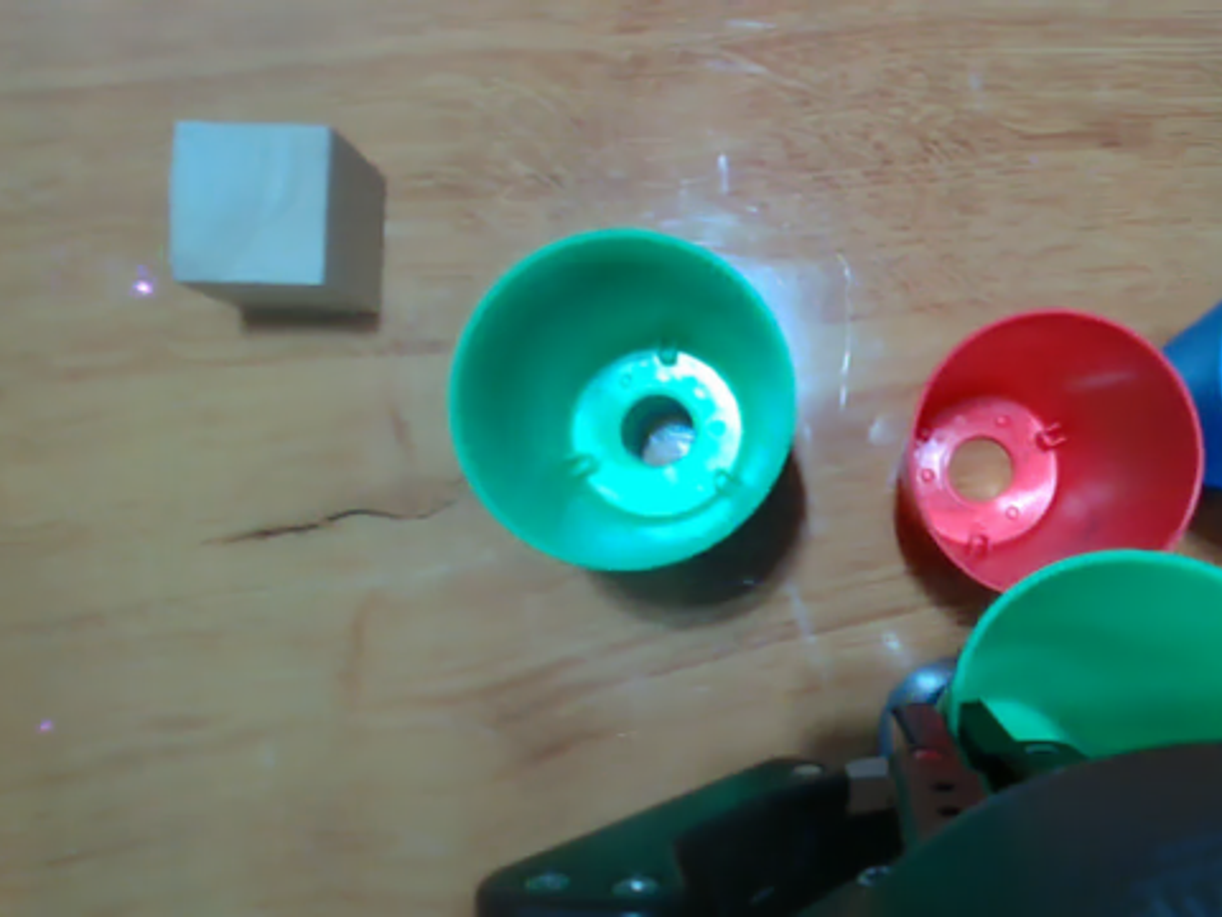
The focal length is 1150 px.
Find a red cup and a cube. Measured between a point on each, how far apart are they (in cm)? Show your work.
Red cup: at (1057, 385), depth ≈ 35.9 cm
Cube: at (278, 194), depth ≈ 34.5 cm
Gap in the image plane ≈ 24.3 cm
Depth gap = 35.9 - 34.5 = 1.4 cm
Distance = sqrt(gap in the image plane^2 + depth gap^2) = sqrt(24.3^2 + 1.4^2) = 24.3 cm
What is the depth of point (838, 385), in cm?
39.3
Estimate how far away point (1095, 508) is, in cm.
35.4
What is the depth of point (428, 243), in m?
0.40
